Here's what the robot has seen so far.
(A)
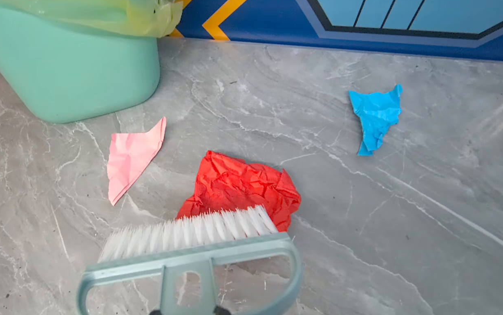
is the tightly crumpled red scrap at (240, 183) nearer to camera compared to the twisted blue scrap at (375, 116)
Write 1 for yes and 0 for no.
1
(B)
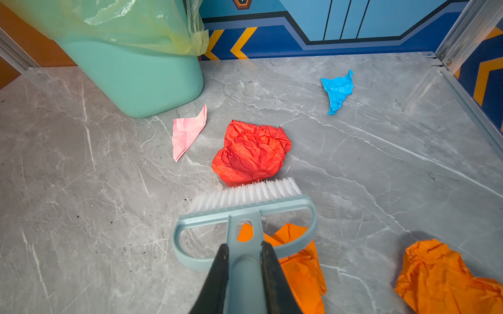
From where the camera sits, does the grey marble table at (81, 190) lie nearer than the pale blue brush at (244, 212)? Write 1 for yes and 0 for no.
0
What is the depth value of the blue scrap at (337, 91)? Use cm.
33.7
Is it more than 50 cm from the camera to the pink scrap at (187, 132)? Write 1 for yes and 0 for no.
0
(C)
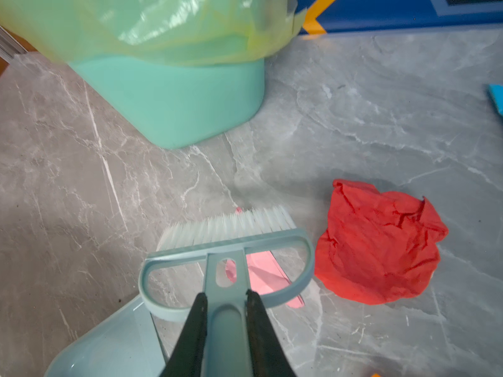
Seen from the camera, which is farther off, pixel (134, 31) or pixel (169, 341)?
pixel (169, 341)
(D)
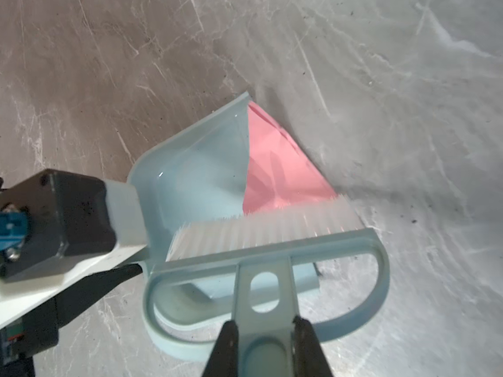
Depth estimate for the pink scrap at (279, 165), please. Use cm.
20.3
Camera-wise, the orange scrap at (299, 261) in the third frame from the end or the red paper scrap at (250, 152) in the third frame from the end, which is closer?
orange scrap
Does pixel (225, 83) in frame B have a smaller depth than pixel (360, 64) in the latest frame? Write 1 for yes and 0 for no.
0
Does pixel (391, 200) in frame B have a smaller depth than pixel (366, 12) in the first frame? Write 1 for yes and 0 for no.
1
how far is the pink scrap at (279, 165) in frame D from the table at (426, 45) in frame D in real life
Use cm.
11.2
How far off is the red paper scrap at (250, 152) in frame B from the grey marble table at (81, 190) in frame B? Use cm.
28.2
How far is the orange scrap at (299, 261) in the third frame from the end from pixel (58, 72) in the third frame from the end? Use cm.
78.8
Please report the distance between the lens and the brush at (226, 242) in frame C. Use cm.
12.4
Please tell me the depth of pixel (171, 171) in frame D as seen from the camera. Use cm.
24.3
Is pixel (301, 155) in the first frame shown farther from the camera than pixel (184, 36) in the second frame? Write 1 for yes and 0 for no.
1
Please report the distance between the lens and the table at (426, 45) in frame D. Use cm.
16.5
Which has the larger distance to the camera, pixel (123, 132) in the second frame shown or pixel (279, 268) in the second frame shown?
pixel (123, 132) in the second frame shown
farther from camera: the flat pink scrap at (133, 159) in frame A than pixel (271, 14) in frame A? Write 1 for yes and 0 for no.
0
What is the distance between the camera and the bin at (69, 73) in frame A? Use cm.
26.7
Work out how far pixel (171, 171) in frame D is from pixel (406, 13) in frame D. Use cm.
19.4
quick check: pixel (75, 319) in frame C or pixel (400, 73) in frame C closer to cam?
pixel (75, 319) in frame C
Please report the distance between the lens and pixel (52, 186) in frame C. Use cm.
29.8
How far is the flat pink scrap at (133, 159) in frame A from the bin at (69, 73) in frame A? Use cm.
11.1
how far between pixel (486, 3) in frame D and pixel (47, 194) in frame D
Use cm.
22.8
